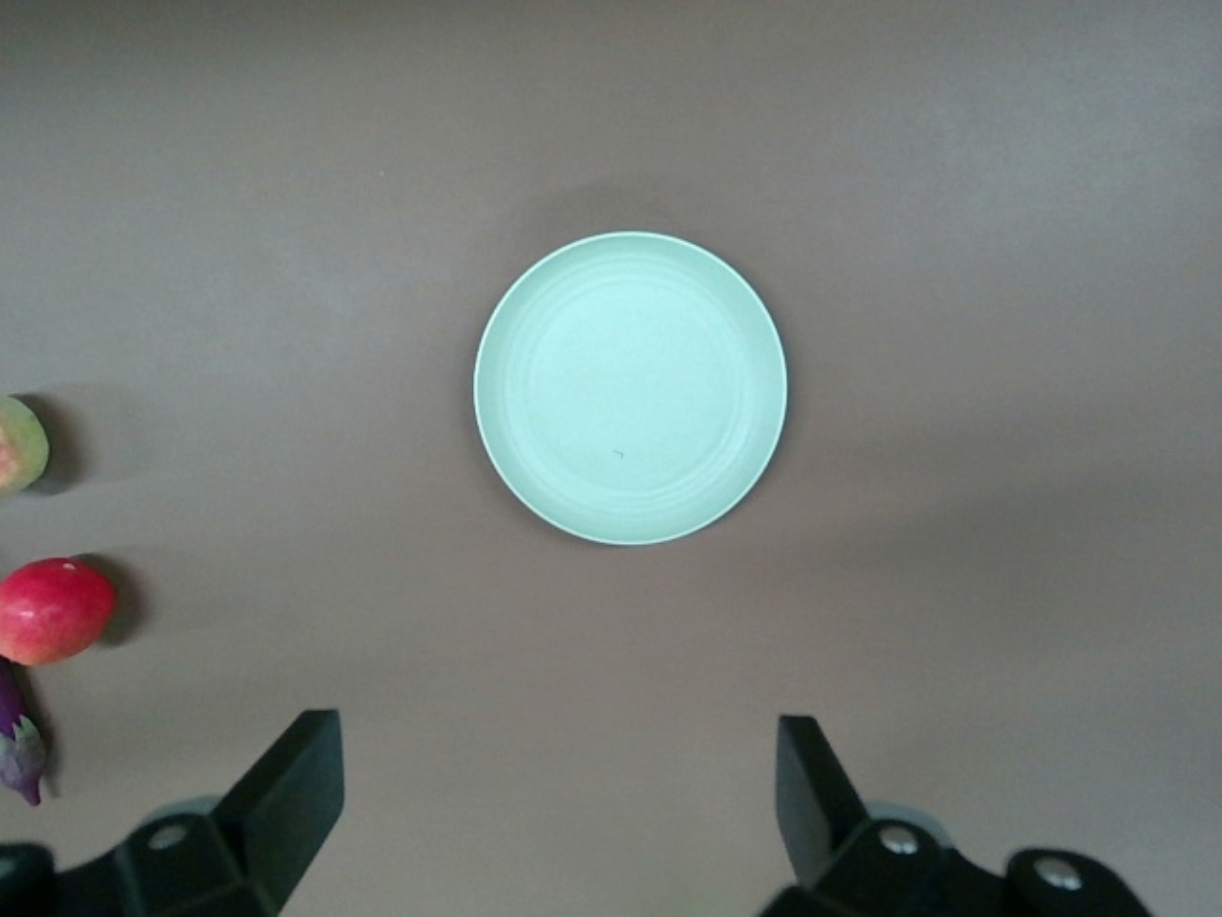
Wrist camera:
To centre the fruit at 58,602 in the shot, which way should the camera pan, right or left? left
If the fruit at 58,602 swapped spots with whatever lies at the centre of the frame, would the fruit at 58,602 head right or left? right
